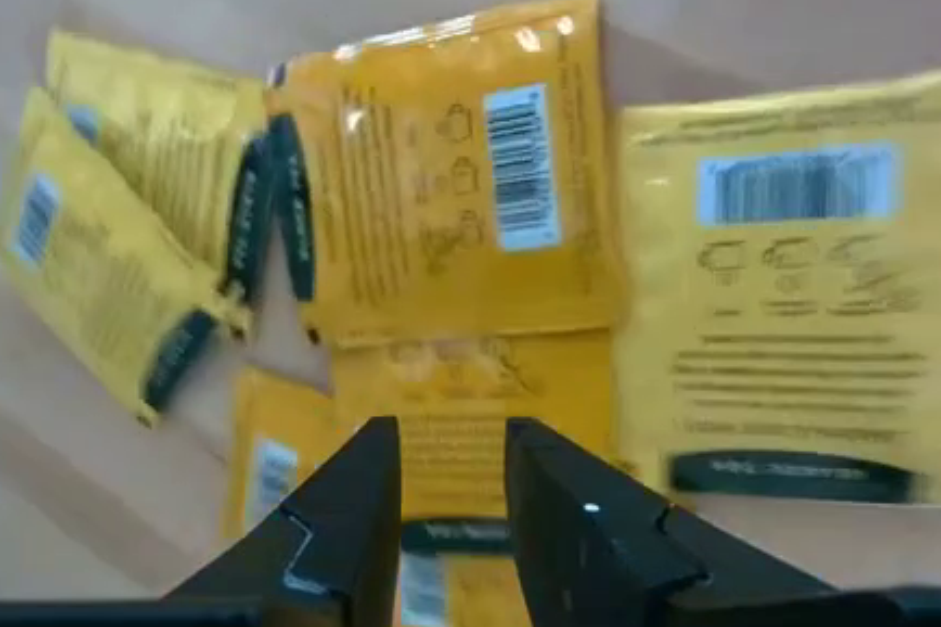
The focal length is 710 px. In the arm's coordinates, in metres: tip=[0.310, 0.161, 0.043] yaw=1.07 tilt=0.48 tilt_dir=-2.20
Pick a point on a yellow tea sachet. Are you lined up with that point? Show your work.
Yellow tea sachet: pixel (436, 124)
Where the gripper would land: (546, 366)
Offset right in the image ≈ -0.026 m
Offset up in the image ≈ 0.048 m
Image right, in the arm's axes = (cos(yaw), sin(yaw)) = (cos(1.07), sin(1.07)) = (0.480, 0.877)
Image up, in the arm's axes = (-sin(yaw), cos(yaw)) = (-0.877, 0.480)
Move = offset right * image right + offset up * image up = -0.026 * (0.480, 0.877) + 0.048 * (-0.877, 0.480) = (-0.055, 0.000) m
Target = tip + move = (0.310, 0.161) + (-0.055, 0.000) = (0.255, 0.161) m
Length of the move = sqrt((-0.055)^2 + 0.000^2) = 0.055 m
Lined up (within 0.02 m)? 0.055 >= 0.02, so no
